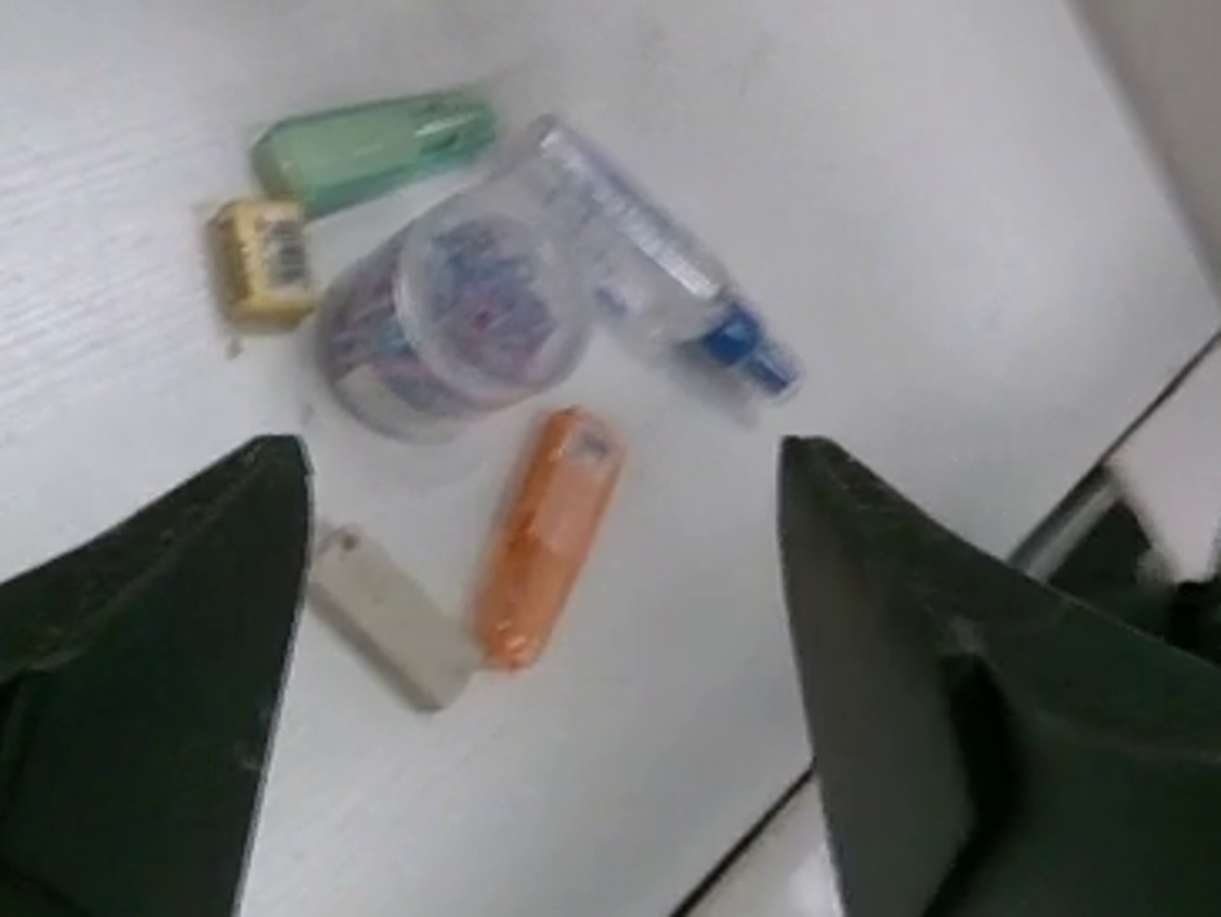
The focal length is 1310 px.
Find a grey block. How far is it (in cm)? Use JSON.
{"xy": [383, 614], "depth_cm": 35.2}
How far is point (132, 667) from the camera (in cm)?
9.3
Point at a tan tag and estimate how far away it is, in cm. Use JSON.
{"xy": [259, 259], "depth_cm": 35.7}
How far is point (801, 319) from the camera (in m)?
0.51
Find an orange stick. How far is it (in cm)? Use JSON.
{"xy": [550, 537], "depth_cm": 39.1}
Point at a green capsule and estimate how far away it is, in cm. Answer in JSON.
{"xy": [369, 148], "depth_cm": 39.2}
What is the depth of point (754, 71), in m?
0.54
